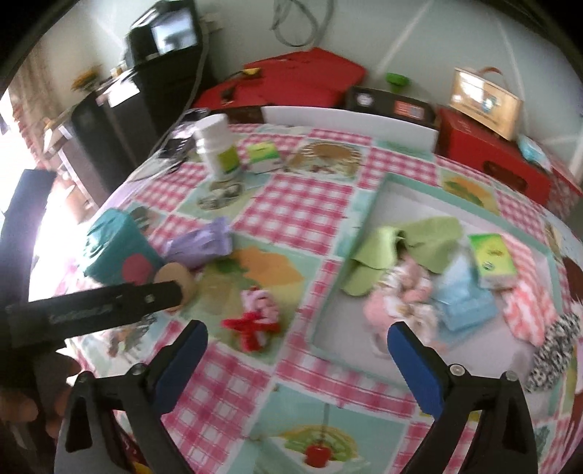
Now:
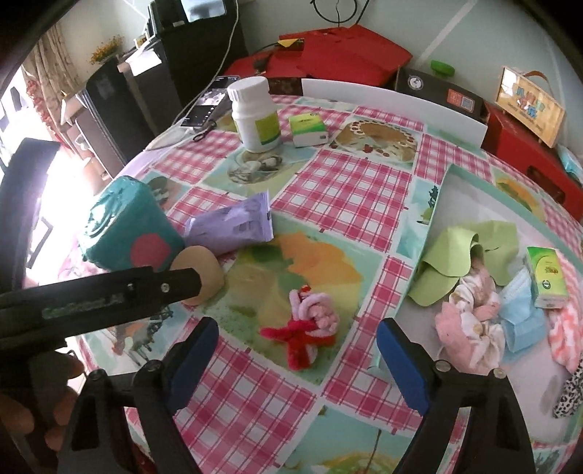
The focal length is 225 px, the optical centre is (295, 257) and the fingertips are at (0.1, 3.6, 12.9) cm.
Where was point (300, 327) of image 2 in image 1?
[250, 318]
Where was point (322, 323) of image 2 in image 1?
[265, 312]
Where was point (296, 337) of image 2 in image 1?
[248, 326]
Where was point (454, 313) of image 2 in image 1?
[380, 297]
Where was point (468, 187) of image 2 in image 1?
[407, 190]
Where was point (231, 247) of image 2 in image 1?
[200, 261]
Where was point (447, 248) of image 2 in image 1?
[376, 246]
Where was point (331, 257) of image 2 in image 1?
[278, 264]
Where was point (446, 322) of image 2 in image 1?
[373, 306]
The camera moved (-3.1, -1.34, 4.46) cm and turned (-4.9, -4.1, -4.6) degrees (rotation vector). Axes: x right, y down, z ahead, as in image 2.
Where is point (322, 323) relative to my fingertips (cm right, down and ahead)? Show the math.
In image 1: (265, 312)
Lens distortion: small
Without the rotation = (265, 312) rotated by (4.9, 4.1, 4.6) degrees = (278, 290)
Parallax in x = 278 − 322 = -44 px
Pixels from centre = 278 − 295 = -17 px
Depth = (focal length × move right − pixels from centre × move ahead) ÷ parallax = (225 × (-3.1) − (-17) × 4.46) ÷ (-44) = (-697.5 − (-75.82)) ÷ (-44) = -621.68 ÷ (-44) = 14.1 cm
Right of the camera ≈ 1.7 cm
Down from the camera ≈ 4.3 cm
From the fingertips = (right, down, depth) − fingertips = (1.7, 4.3, 14.1) − (0.1, 3.6, 12.9) = (1.6, 0.7, 1.2) cm
Is that point where the fingertips would close? maybe
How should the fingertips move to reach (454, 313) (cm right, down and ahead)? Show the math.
In image 1: (380, 297)
Lens distortion: too large to triangulate
Estimated depth ≈ 11.9 cm
Right of the camera ≈ 10.6 cm
Down from the camera ≈ 3.7 cm
From the fingertips = (right, down, depth) − fingertips = (10.6, 3.7, 11.9) − (0.1, 3.6, 12.9) = (10.5, 0.1, -1.0) cm
Is that point where the fingertips would close? no
